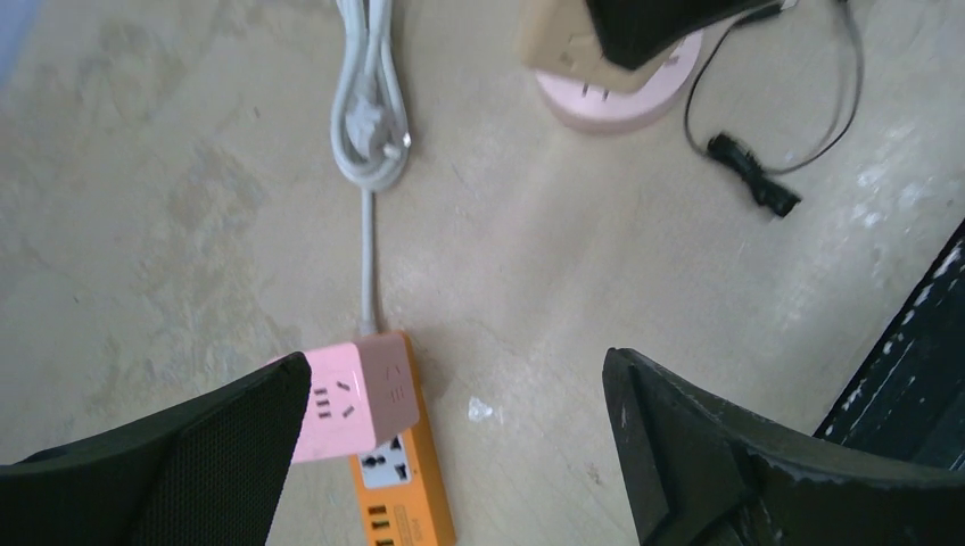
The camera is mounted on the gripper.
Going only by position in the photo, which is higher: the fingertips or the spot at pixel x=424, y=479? In the photo, the fingertips appear higher than the spot at pixel x=424, y=479.
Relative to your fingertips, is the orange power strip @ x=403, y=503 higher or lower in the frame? In the frame, the orange power strip @ x=403, y=503 appears lower than the fingertips.
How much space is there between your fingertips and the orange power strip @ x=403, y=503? I estimate 21.2 cm.
